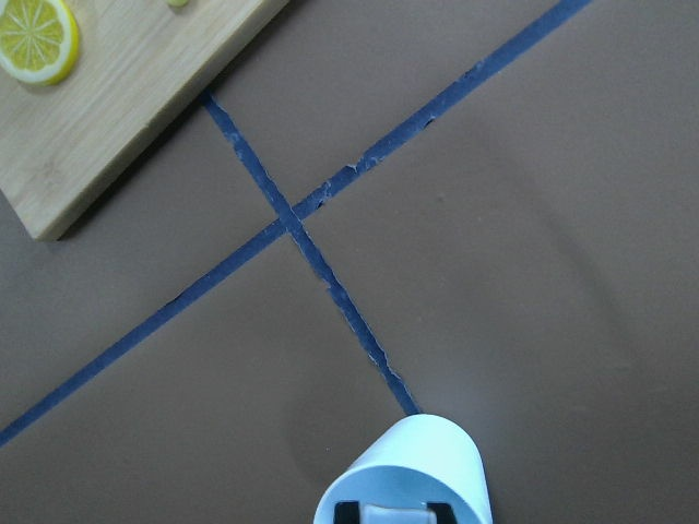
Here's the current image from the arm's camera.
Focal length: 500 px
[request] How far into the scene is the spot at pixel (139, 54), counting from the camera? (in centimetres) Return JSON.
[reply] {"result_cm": 30.5}
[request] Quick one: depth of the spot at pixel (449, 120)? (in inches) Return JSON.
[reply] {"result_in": 10.7}
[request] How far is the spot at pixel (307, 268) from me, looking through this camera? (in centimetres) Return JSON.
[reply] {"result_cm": 30.0}
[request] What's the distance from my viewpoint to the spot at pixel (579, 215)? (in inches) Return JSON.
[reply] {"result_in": 10.1}
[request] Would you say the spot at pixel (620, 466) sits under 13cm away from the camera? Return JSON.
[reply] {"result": false}
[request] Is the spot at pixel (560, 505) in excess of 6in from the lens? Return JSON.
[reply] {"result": true}
